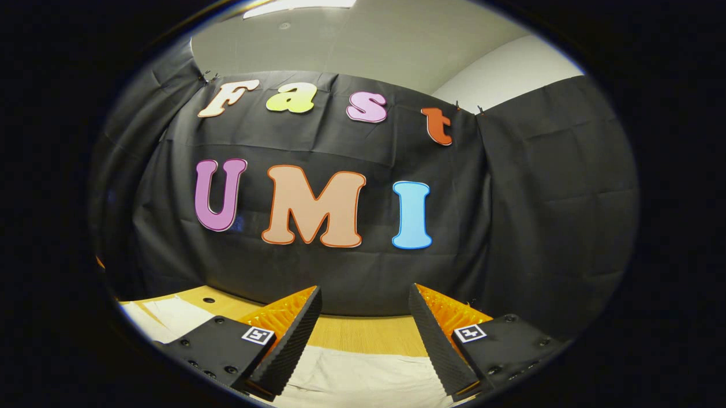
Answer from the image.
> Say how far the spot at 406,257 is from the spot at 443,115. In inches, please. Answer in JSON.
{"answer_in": 37.2}
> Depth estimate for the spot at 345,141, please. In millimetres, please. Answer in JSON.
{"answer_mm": 745}
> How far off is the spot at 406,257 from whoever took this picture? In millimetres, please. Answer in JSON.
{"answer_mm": 673}
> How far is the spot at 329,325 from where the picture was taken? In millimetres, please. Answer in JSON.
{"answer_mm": 514}
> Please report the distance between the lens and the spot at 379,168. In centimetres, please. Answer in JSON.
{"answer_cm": 74.1}
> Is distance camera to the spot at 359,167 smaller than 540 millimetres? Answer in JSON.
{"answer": false}
